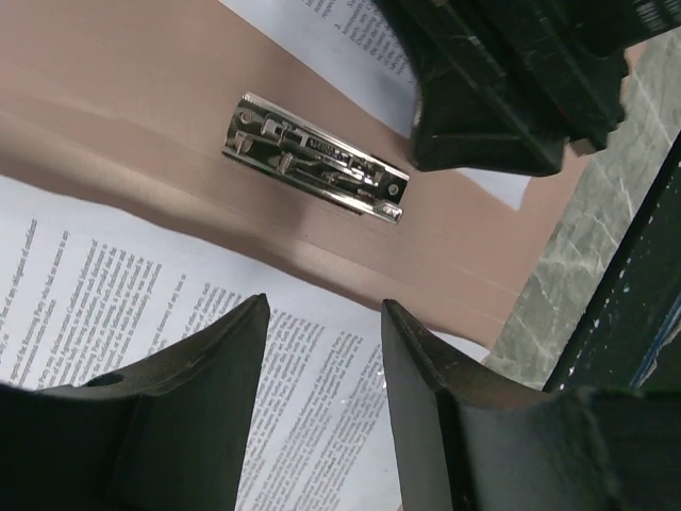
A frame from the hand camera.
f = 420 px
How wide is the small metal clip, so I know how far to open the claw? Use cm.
3.2

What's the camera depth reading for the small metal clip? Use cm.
21.2

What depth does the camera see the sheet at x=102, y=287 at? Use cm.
20.9

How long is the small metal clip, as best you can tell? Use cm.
9.8

